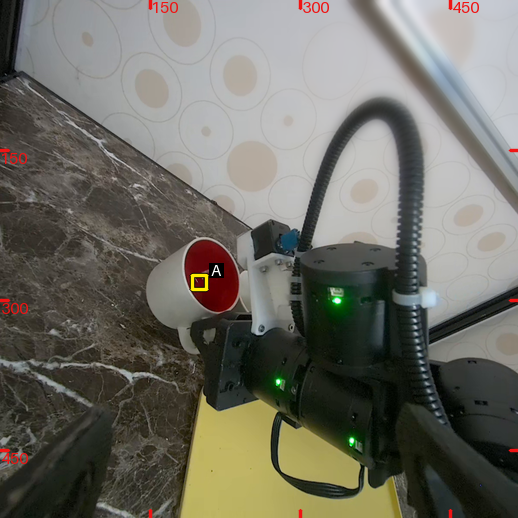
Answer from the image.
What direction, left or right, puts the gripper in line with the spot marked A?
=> Left.
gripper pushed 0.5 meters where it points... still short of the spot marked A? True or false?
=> False.
